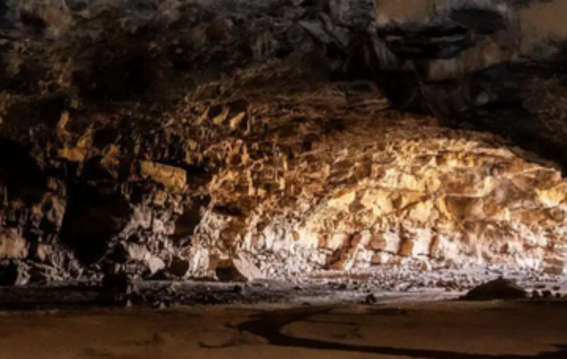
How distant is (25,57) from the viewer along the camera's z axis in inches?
395

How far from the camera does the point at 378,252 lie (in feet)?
81.0

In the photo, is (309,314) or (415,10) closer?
(415,10)

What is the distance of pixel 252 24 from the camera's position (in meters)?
9.49

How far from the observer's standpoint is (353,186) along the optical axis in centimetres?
1922

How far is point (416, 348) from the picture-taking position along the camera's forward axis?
7.08 metres

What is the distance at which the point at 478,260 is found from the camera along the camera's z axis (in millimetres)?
26147

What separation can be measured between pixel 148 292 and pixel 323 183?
562cm

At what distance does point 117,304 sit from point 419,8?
19.5ft

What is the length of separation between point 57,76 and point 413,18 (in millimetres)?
4935

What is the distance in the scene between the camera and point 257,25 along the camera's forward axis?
9546 mm

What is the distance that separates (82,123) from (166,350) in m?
6.41

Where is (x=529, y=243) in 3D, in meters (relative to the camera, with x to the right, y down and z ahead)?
(8.63, 2.23, 26.69)

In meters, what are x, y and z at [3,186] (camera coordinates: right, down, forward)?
(-4.70, 0.13, 13.34)

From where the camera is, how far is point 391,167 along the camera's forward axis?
17.8m

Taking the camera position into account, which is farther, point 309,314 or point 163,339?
point 309,314

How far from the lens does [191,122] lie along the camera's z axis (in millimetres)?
13117

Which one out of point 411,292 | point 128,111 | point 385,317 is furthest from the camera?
point 411,292

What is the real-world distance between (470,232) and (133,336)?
19.7 meters

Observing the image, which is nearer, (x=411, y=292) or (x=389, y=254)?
(x=411, y=292)

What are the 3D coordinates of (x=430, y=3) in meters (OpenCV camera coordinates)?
(1.59, -1.89, 8.39)

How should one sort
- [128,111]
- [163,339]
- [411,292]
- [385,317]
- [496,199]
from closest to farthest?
[163,339], [385,317], [128,111], [411,292], [496,199]

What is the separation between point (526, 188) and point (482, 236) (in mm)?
3741
